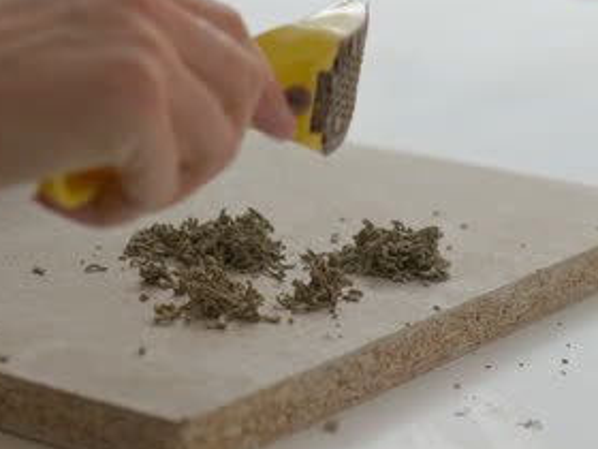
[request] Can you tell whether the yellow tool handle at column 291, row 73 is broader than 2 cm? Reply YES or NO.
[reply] YES
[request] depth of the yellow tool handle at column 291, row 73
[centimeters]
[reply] roughly 70.0 cm
